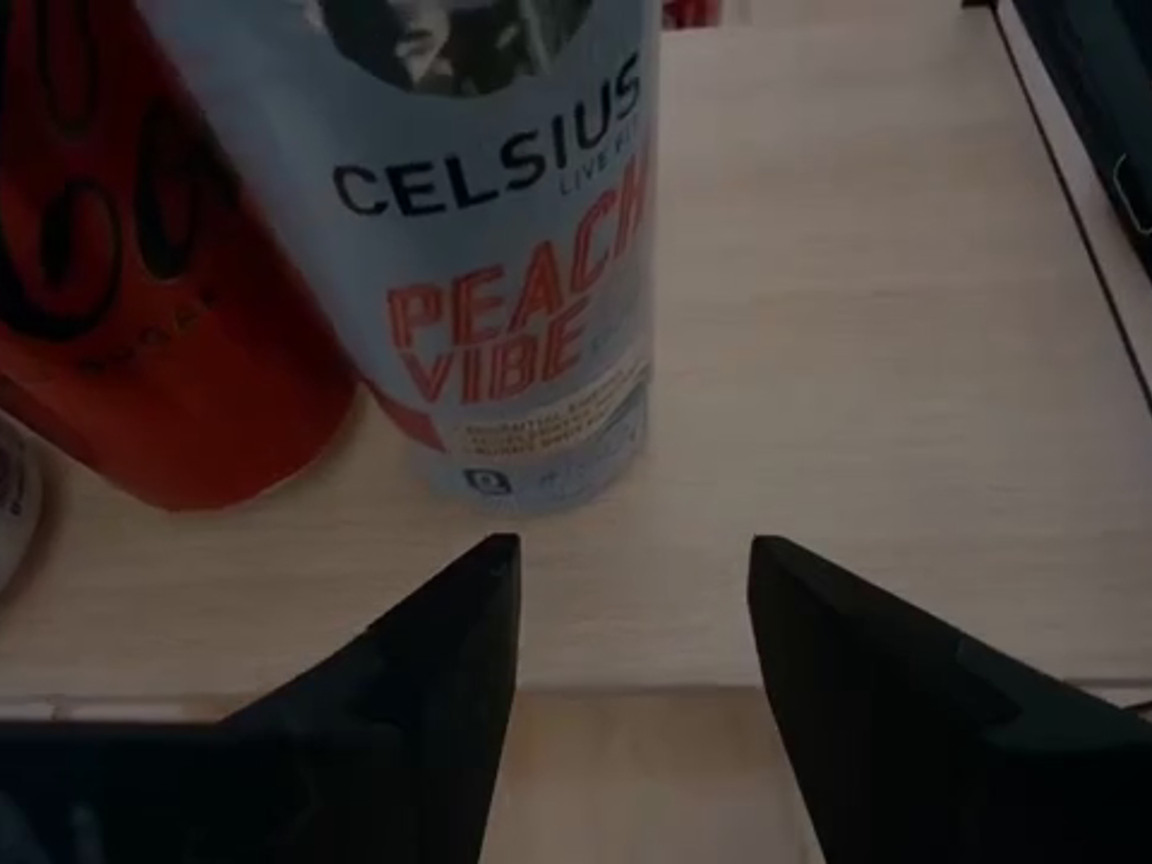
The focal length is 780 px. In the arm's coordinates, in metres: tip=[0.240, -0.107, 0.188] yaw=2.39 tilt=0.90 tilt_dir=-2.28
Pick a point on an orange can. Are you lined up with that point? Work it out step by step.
Orange can: at (27, 224)
Going straight down, the gripper lands at: (635, 672)
Offset right in the image ≈ -0.080 m
Offset up in the image ≈ 0.036 m
Image right, in the arm's axes = (cos(yaw), sin(yaw)) = (cos(2.39), sin(2.39)) = (-0.731, 0.683)
Image up, in the arm's axes = (-sin(yaw), cos(yaw)) = (-0.683, -0.731)
Move = offset right * image right + offset up * image up = -0.080 * (-0.731, 0.683) + 0.036 * (-0.683, -0.731) = (0.034, -0.081) m
New position = tip + move = (0.240, -0.107) + (0.034, -0.081) = (0.274, -0.188) m
Distance to move = sqrt(0.034^2 + (-0.081)^2) = 0.088 m
Lined up (within 0.02 m)? 0.088 >= 0.02, so no
